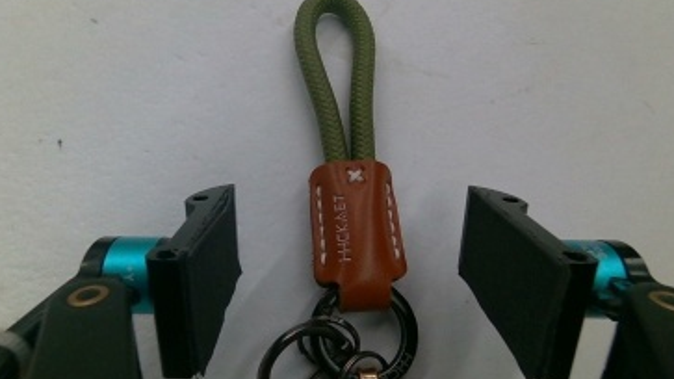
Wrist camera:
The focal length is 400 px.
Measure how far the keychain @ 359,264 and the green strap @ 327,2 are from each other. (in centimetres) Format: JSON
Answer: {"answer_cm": 9.1}
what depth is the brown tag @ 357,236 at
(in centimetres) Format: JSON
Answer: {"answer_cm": 10.3}
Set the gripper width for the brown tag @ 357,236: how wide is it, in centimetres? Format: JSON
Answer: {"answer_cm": 2.3}
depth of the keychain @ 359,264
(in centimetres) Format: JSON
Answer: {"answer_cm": 10.0}
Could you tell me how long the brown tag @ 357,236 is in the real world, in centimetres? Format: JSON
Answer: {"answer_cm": 3.8}
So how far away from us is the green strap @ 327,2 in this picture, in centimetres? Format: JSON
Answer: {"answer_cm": 13.7}
